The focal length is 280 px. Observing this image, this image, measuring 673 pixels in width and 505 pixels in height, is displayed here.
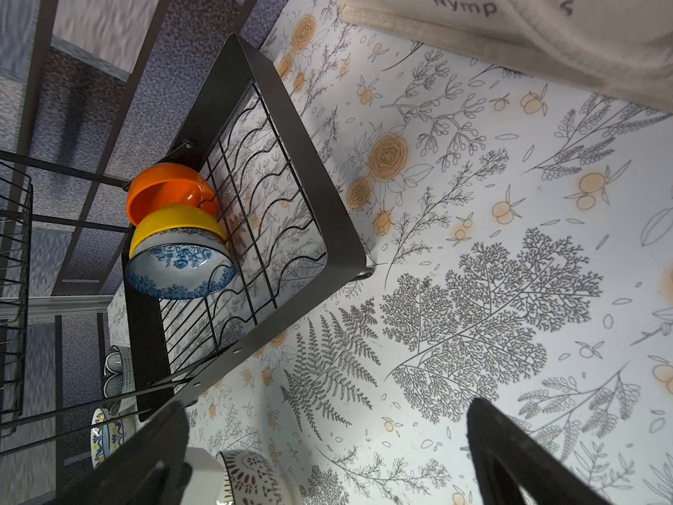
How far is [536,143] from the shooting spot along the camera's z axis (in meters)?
0.194

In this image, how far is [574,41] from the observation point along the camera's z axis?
13.2 cm

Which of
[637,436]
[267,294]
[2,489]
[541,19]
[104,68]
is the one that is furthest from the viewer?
[2,489]

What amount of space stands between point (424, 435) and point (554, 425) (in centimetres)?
8.7

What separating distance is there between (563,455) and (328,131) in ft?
1.007

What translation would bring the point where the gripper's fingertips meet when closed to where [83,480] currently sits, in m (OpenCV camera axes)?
(-0.055, -0.003, -0.033)

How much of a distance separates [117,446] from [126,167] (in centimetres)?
48.9

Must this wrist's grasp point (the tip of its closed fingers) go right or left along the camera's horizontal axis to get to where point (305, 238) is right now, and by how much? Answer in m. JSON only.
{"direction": "left", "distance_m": 0.031}

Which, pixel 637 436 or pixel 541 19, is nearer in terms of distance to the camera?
pixel 541 19

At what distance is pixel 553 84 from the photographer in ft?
0.627

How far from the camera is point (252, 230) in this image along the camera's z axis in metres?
0.374

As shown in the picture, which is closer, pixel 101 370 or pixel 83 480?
pixel 83 480

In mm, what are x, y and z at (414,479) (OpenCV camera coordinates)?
(61, 169, 226)

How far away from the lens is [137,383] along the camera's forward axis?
0.407m

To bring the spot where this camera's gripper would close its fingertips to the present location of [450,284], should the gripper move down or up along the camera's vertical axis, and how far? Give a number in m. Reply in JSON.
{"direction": "up", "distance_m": 0.028}

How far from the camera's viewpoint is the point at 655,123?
16.3 cm

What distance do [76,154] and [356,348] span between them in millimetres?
530

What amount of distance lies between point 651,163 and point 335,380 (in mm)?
265

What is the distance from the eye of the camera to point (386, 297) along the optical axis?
0.251 meters

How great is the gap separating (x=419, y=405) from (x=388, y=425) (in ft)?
0.116

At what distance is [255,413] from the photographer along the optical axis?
13.59 inches

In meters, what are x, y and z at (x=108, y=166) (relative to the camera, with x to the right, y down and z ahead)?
(-0.401, -0.141, 0.480)

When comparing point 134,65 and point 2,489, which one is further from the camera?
point 2,489

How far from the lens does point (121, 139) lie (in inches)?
17.83

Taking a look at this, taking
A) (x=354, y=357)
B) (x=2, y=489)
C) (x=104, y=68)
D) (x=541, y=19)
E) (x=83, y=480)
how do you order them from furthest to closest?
(x=2, y=489), (x=104, y=68), (x=354, y=357), (x=541, y=19), (x=83, y=480)

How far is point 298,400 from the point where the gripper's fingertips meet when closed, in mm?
234

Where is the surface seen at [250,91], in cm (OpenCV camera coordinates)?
(-11.4, -19.6, 36.8)
